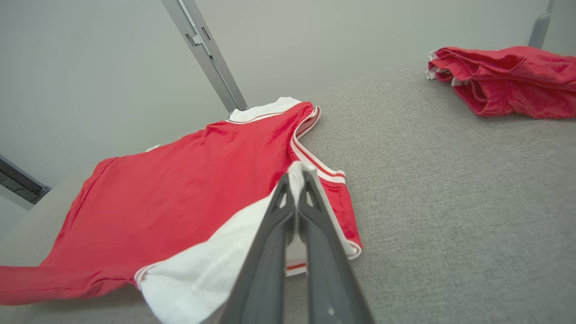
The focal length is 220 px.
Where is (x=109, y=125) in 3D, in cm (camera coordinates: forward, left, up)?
(80.3, 65.6, 12.4)

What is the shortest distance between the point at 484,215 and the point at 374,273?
0.098 meters

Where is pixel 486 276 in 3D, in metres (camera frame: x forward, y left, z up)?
(0.141, -0.134, -0.078)

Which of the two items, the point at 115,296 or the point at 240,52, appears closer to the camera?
the point at 115,296

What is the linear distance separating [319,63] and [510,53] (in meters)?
0.553

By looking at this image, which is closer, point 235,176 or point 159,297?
point 159,297

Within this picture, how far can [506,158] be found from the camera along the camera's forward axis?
0.194 metres

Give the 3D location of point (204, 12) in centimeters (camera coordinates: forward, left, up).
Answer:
(59.3, 22.2, 39.8)

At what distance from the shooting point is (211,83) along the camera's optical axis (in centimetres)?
72.4

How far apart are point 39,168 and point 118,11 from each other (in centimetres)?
83.5

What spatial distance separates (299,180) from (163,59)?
75.6 centimetres

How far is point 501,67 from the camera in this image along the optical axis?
0.195 metres

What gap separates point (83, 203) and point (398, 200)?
463 mm

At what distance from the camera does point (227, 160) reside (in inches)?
12.20

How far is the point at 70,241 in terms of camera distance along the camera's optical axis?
296 mm

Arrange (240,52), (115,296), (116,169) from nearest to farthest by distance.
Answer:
(115,296) < (116,169) < (240,52)

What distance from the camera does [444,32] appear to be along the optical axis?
2.118 feet

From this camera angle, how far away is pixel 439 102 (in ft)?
0.903

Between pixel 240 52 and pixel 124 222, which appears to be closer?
pixel 124 222

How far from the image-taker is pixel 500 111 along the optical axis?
21.5 centimetres

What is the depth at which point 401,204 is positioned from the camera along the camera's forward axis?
0.635 feet

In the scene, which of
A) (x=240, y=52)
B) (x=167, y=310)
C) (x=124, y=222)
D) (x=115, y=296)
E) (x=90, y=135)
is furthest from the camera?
(x=90, y=135)

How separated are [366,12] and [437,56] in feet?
1.333
